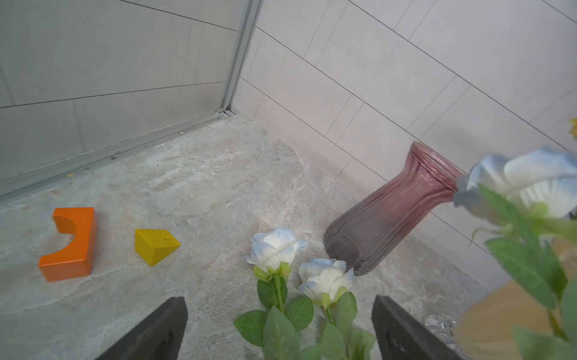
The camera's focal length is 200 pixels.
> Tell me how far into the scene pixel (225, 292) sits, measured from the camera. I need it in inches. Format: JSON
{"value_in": 9.7}
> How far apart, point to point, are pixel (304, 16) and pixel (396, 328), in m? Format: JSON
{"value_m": 0.582}
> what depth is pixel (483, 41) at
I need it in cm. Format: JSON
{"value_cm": 40.0}
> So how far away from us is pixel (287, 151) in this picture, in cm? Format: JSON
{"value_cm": 55.8}
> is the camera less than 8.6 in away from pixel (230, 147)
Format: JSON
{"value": false}
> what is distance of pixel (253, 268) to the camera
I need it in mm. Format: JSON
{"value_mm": 269}
